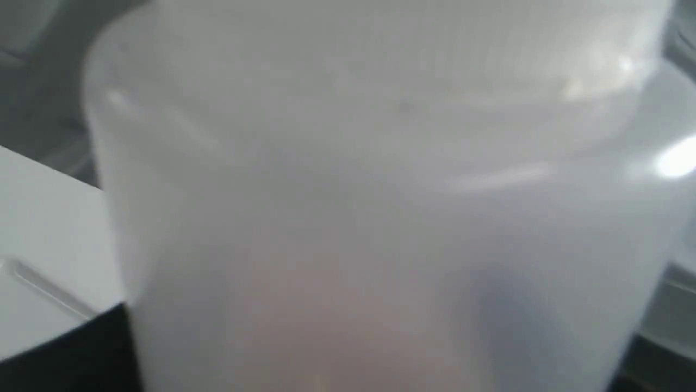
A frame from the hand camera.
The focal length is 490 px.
- nearer the camera, the surface at (7, 338) or the surface at (45, 209): The surface at (7, 338).
- d(the surface at (57, 291), the surface at (45, 209)): 12.4 centimetres.
- the surface at (91, 206) range from camera: 55.7 centimetres.
- the surface at (51, 199) depth estimate: 54.6 centimetres.
- the surface at (57, 291) camera range: 44.8 centimetres.
